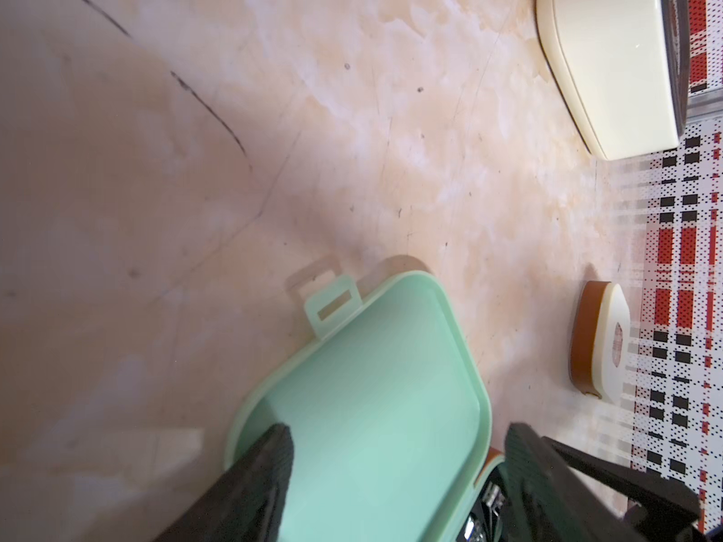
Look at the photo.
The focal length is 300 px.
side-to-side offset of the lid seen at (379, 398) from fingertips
0.6 centimetres to the left
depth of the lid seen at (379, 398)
12.6 centimetres
